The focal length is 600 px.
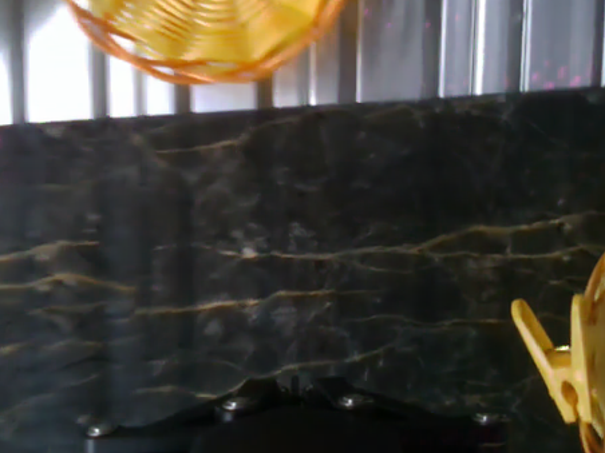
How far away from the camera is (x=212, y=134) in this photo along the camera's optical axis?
29.1cm

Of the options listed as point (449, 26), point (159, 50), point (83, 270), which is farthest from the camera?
point (83, 270)

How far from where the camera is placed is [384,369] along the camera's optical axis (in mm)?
304

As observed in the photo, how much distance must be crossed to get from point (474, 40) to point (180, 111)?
0.143 meters

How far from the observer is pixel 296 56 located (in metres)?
0.285

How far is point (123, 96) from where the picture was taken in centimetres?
29.0

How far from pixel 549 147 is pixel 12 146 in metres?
0.257

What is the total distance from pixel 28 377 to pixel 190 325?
0.088m

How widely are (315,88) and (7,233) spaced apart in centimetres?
16.7

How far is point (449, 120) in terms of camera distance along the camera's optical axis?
0.285 m

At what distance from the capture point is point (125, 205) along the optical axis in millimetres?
297

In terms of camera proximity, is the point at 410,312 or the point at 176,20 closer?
the point at 176,20

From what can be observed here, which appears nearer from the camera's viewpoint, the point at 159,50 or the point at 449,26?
the point at 159,50

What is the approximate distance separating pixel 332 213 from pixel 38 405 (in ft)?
0.592

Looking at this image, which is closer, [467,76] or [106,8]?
[106,8]

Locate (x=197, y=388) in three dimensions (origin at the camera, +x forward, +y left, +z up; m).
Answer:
(0.308, 0.053, -0.082)

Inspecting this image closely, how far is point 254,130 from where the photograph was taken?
0.290 metres

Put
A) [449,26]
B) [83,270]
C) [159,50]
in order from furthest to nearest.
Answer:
[83,270] > [449,26] > [159,50]

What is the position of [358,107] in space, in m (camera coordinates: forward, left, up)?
(0.286, -0.026, 0.057)

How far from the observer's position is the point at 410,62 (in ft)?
0.931

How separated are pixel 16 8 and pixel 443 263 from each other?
0.778ft

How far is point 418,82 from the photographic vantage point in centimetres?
28.5

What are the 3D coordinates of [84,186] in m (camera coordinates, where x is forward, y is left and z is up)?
(0.296, 0.106, 0.020)
